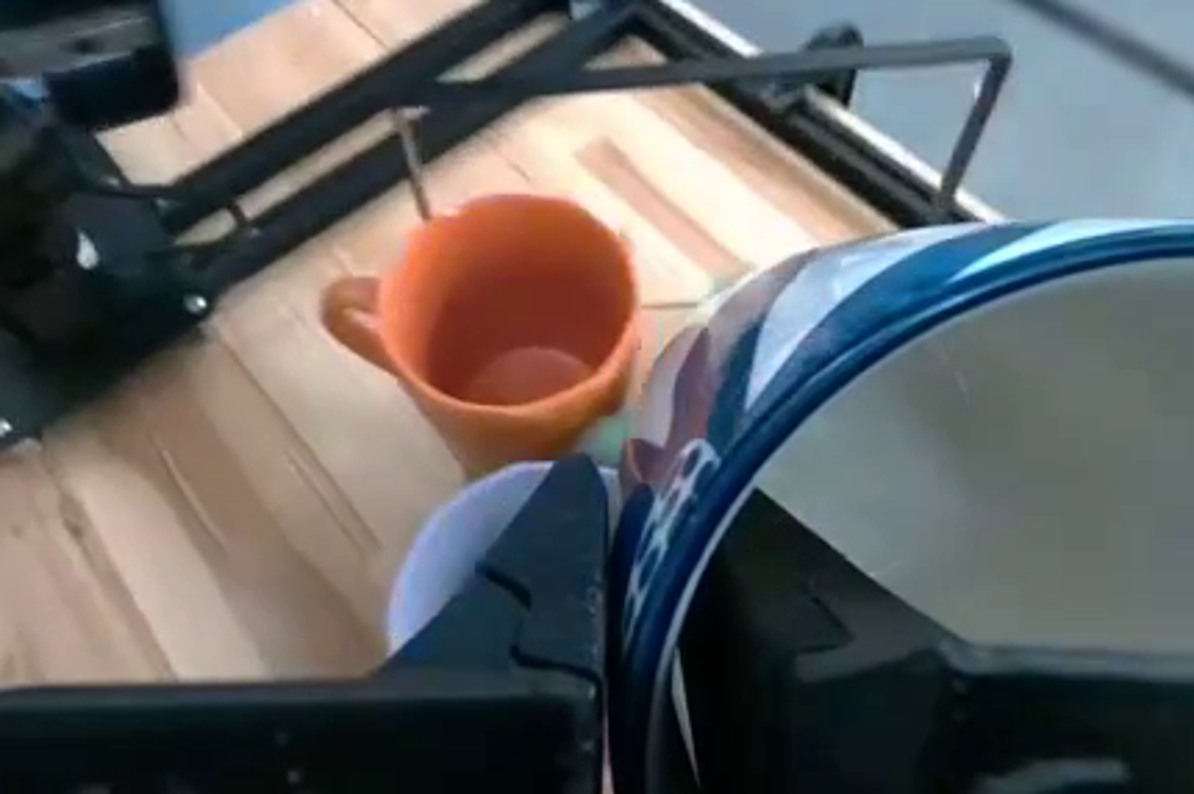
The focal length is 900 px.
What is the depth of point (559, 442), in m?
0.297
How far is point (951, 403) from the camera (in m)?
0.116
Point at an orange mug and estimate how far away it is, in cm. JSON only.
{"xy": [495, 323], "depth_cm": 36.1}
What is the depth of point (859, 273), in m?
0.086
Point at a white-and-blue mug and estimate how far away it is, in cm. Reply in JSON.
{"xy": [1075, 412], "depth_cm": 11.2}
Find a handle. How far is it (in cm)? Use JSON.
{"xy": [348, 298], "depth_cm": 32.0}
